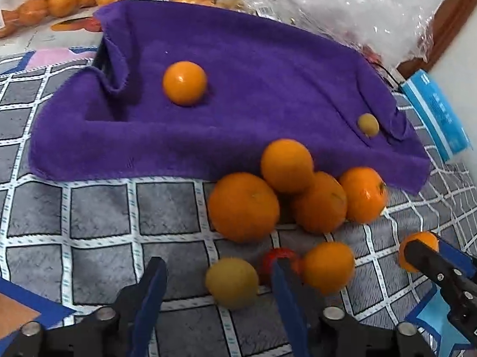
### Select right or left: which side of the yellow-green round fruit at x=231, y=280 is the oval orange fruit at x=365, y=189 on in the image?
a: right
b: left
a

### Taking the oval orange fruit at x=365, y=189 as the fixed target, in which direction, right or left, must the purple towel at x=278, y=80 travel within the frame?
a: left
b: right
b

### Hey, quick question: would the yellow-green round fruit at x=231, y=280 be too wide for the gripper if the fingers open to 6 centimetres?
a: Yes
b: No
b

